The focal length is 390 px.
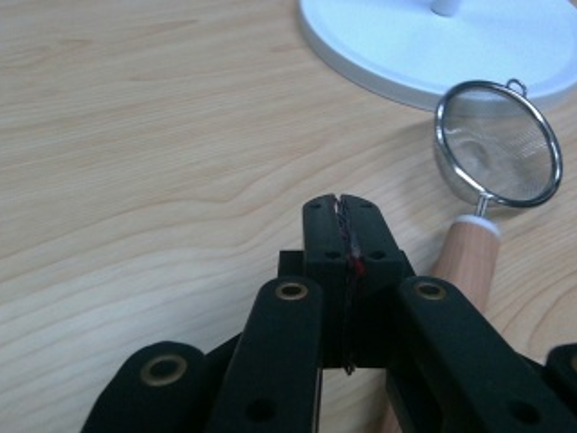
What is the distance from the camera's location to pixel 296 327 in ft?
0.212

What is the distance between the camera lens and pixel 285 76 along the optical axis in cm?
24.5

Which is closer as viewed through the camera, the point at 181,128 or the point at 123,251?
the point at 123,251

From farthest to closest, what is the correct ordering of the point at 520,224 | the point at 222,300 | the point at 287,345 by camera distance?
1. the point at 520,224
2. the point at 222,300
3. the point at 287,345

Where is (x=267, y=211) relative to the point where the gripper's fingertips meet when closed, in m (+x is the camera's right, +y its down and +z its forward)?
(-0.023, -0.004, 0.074)

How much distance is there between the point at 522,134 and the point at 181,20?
0.237 metres

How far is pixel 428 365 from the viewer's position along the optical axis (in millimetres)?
61

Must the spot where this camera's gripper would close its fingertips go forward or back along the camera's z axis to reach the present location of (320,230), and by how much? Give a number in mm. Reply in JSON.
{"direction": "back", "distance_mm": 17}

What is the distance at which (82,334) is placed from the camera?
0.490ft

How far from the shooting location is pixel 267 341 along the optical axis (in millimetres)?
61

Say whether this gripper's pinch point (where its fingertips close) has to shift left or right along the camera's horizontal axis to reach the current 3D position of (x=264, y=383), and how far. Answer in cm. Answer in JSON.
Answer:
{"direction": "left", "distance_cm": 1.7}

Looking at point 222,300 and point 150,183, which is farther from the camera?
point 150,183

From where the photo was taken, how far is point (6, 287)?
0.523 feet

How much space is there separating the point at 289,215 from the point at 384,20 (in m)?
0.172

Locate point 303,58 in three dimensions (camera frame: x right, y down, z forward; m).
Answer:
(0.010, -0.104, 0.257)

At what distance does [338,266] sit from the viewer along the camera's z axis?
8.1 cm

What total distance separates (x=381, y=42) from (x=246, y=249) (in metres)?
0.170

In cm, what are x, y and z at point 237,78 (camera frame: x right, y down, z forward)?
(-3.2, -8.5, 24.3)

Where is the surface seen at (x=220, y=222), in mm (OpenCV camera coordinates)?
(-31, 3, 180)

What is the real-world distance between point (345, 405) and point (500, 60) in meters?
0.231

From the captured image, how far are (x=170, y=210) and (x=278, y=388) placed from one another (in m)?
0.144

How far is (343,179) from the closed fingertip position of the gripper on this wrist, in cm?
9.0

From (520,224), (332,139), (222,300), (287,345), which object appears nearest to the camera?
(287,345)

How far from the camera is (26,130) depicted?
21.1cm

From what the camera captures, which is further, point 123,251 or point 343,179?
point 343,179

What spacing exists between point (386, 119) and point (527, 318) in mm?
126

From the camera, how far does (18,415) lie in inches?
5.24
